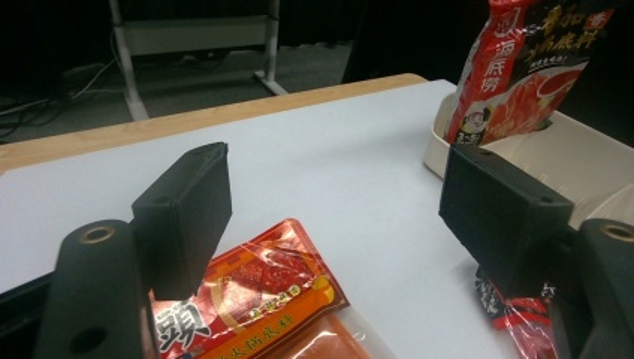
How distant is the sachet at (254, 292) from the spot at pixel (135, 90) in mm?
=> About 1649 mm.
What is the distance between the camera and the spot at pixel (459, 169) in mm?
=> 96 mm from the camera.
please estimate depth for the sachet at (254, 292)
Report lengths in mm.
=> Approximately 244 mm.
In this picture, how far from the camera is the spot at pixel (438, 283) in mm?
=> It's about 290 mm away.
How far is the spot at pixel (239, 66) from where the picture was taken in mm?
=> Somewhere near 2180 mm.
